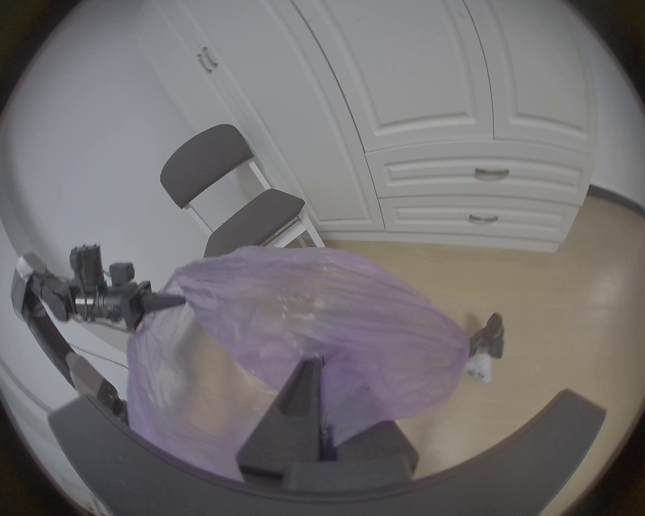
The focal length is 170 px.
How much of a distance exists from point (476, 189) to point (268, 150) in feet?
2.605

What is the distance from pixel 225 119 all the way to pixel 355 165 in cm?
61.2

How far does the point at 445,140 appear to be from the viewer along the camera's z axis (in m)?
0.365

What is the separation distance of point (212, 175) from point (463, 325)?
1.080 m

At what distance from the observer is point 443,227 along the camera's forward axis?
1.977 ft

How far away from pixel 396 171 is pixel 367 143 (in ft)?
0.435

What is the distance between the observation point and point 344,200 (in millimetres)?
725

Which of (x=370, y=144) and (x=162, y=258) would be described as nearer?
(x=370, y=144)

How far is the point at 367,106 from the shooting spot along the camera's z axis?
390 millimetres

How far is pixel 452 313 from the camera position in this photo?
1.626ft

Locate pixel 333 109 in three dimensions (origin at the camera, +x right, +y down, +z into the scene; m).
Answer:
(0.034, -0.458, 0.431)

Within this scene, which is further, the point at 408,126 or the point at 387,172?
the point at 387,172

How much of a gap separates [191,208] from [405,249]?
973 mm

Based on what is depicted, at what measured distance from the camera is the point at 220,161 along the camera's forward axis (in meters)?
0.582

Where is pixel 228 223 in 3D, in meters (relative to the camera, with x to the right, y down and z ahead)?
(-0.383, -0.145, 0.646)

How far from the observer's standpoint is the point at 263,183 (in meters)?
0.720

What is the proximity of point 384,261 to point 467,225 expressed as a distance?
1.241 ft

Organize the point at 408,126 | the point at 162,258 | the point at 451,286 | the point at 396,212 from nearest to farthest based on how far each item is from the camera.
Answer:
1. the point at 408,126
2. the point at 451,286
3. the point at 396,212
4. the point at 162,258

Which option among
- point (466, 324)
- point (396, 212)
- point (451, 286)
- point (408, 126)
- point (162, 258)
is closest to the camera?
point (408, 126)

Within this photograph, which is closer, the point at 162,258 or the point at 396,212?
the point at 396,212

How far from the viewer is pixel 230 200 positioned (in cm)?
105.0

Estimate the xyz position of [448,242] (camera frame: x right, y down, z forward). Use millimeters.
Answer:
(545, -70, 651)

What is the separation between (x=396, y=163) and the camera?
1.621 ft
